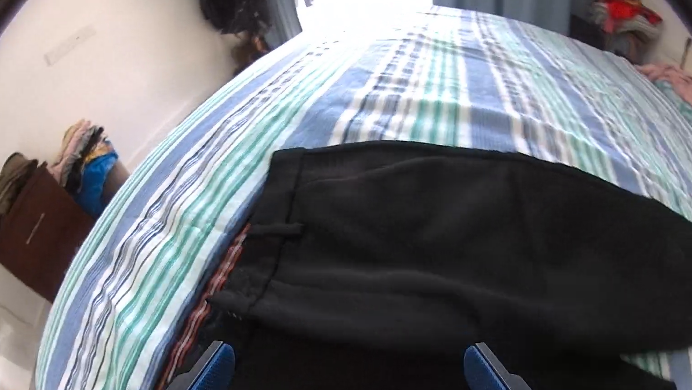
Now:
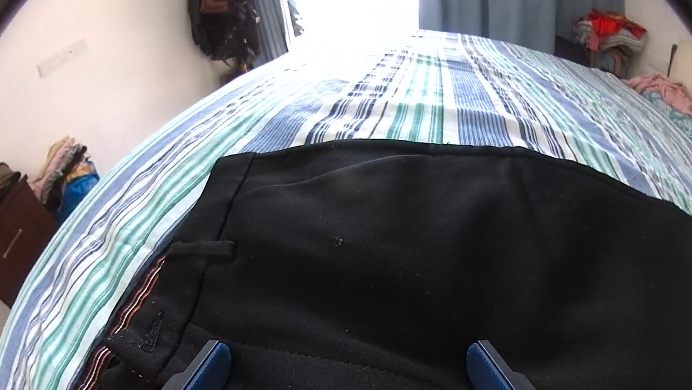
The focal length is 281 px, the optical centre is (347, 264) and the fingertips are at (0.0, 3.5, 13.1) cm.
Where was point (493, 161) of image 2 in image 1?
[494, 164]
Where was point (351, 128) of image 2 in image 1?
[381, 126]
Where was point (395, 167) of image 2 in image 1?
[419, 168]
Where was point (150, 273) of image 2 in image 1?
[230, 250]
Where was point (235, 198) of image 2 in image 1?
[296, 190]
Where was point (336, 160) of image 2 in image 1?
[373, 160]
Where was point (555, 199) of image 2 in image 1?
[542, 198]
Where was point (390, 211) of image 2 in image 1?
[419, 206]
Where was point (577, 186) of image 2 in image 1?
[563, 187]
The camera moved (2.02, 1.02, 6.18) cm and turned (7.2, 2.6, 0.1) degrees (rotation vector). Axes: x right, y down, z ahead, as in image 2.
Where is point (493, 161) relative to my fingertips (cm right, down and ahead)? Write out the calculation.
Same point in image 1: (494, 164)
Lens distortion: too large to triangulate
Depth ≈ 16.8 cm
Right of the camera ≈ 10.2 cm
Down from the camera ≈ -7.2 cm
From the fingertips = (right, down, depth) − fingertips = (10.2, -7.2, 16.8) − (0.0, 3.5, 13.1) = (10.2, -10.7, 3.7) cm
Between the fingers? no
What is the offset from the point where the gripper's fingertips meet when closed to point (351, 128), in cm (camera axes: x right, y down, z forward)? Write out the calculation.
Same point in image 1: (381, 126)
Lens distortion: too large to triangulate
Depth ≈ 24.2 cm
Right of the camera ≈ 0.4 cm
Down from the camera ≈ -12.8 cm
From the fingertips = (right, down, depth) − fingertips = (0.4, -12.8, 24.2) − (0.0, 3.5, 13.1) = (0.4, -16.3, 11.1) cm
Between the fingers? no
